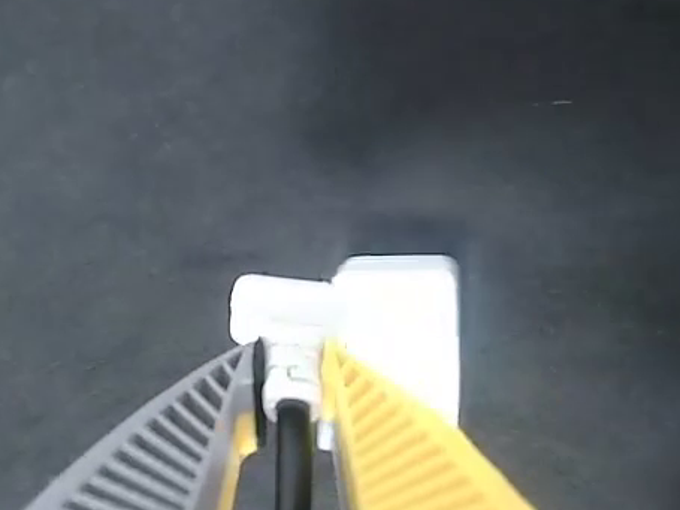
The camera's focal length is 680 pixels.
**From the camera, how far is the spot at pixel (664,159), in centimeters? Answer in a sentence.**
It's 17 cm away.

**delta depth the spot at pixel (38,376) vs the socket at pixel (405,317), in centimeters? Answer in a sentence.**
The spot at pixel (38,376) is farther by 5 cm.

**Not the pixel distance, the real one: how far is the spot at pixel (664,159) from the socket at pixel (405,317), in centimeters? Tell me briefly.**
Close to 7 cm.

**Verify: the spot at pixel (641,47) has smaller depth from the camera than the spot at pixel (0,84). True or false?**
True

